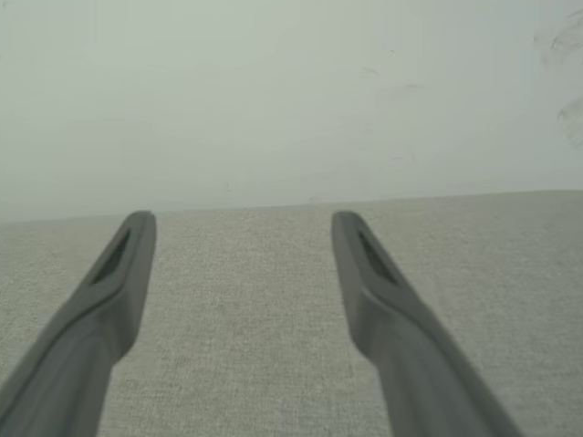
Which is the more distant of pixel column 509, row 182 and pixel column 432, row 7?
[A] pixel column 432, row 7
[B] pixel column 509, row 182
B
the camera and pixel column 84, row 121 more than 0.3 metres apart?
[A] No
[B] Yes
B
How far is pixel column 432, row 7 away from pixel column 264, row 65?
[A] 0.430 metres
[B] 0.224 metres
B
